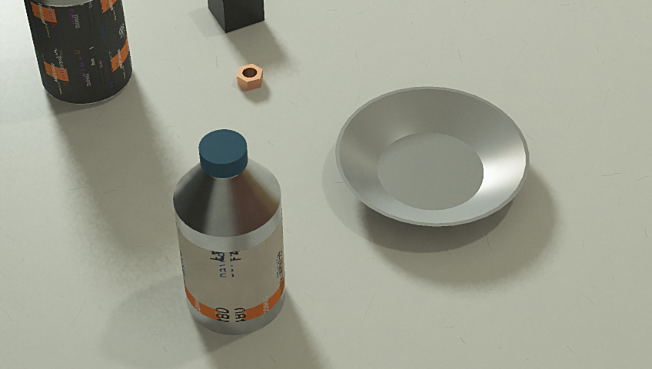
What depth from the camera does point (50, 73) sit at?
101.5 centimetres

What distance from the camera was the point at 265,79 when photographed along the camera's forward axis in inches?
41.57

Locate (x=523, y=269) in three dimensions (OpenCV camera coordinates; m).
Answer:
(0.141, 0.061, 0.920)

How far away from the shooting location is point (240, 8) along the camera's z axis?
1.082 meters

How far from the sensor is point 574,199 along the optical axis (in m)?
0.966

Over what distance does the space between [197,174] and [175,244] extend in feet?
0.463

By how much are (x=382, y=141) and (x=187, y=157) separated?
15.1cm

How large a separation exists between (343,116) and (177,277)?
202 millimetres

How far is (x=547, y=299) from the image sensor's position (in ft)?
2.960

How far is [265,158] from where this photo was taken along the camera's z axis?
99.5 centimetres

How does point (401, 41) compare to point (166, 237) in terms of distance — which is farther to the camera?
point (401, 41)

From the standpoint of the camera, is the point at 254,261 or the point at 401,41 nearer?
the point at 254,261

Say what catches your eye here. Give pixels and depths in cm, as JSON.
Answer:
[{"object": "plate", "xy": [432, 156], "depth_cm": 99.1}]

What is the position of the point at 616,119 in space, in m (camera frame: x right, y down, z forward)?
(0.231, -0.052, 1.023)

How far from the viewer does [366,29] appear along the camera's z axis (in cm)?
109.8

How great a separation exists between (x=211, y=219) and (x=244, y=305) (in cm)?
8.3

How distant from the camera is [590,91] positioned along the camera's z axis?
104.5 centimetres

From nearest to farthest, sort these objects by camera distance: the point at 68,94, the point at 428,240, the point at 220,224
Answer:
the point at 220,224, the point at 428,240, the point at 68,94
